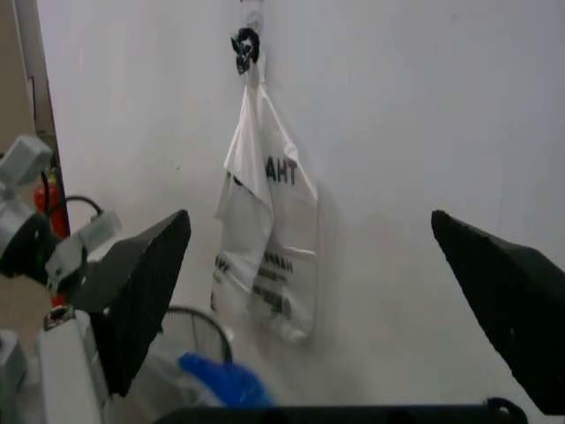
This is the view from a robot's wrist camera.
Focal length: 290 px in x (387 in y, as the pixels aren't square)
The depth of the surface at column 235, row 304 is 0.557 metres.
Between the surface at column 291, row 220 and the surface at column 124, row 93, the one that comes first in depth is the surface at column 291, row 220.
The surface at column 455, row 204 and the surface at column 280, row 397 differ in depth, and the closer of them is the surface at column 455, row 204.
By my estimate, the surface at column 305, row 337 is 0.553 metres from the camera.
